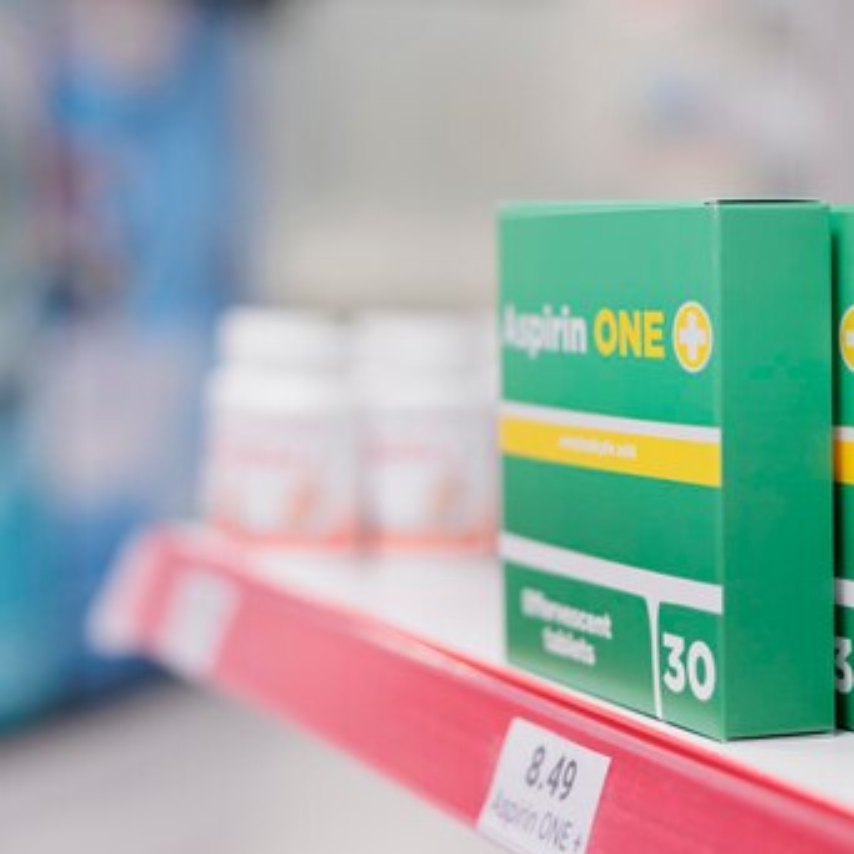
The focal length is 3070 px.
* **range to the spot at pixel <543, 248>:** 811 mm
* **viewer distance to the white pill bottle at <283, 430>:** 1018 mm
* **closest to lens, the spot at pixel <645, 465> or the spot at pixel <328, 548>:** the spot at pixel <645, 465>
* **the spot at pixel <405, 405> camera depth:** 1015 mm
